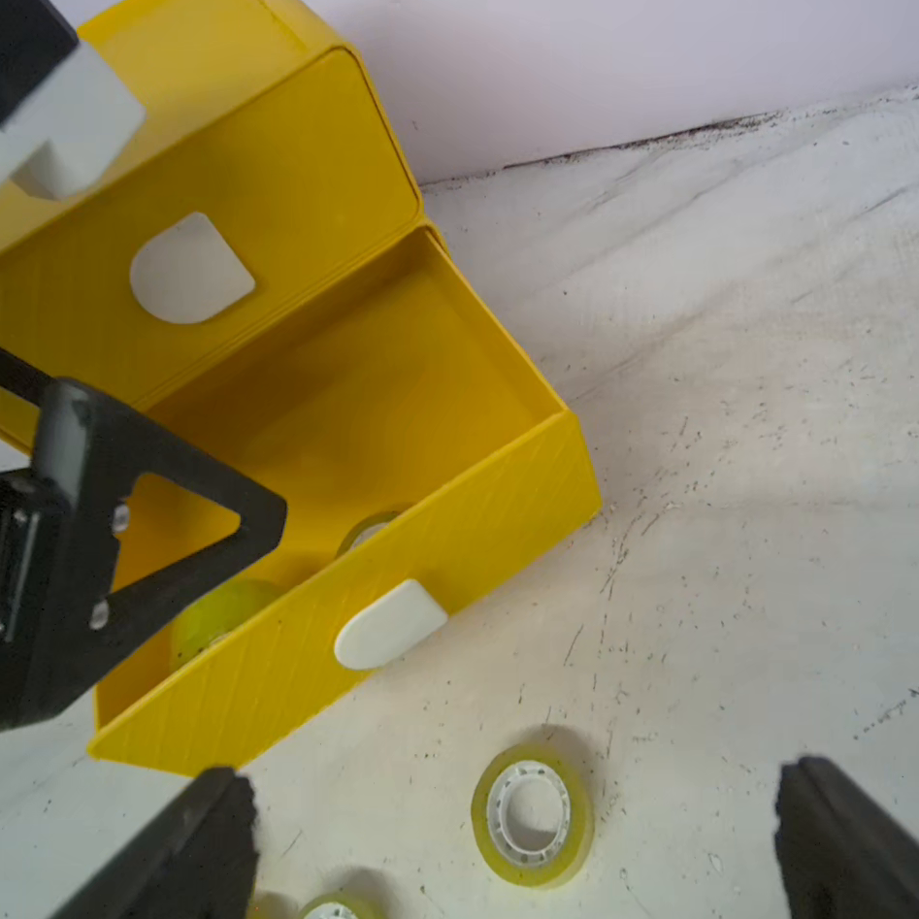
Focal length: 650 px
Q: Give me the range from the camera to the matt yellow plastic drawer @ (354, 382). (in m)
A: I'd estimate 0.340 m.
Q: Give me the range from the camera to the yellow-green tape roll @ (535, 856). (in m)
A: I'd estimate 0.262 m.
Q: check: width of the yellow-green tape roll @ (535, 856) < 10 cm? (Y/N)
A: Y
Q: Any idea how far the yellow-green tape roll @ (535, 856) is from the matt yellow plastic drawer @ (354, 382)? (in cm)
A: About 21.8 cm.
